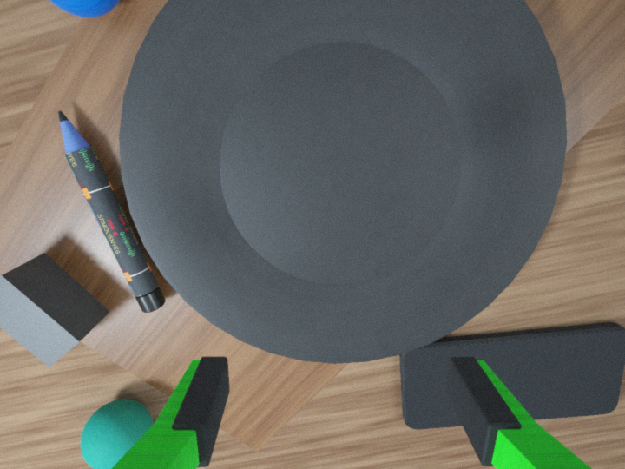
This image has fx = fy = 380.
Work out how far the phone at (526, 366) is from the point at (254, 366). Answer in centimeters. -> 17.8 cm
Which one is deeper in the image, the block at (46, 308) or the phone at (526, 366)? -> the phone
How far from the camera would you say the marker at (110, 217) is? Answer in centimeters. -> 21.0 cm
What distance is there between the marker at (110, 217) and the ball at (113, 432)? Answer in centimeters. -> 13.3 cm
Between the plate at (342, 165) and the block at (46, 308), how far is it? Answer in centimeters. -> 18.2 cm
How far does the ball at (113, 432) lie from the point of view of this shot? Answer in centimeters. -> 23.2 cm
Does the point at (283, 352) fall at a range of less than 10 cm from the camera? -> nope
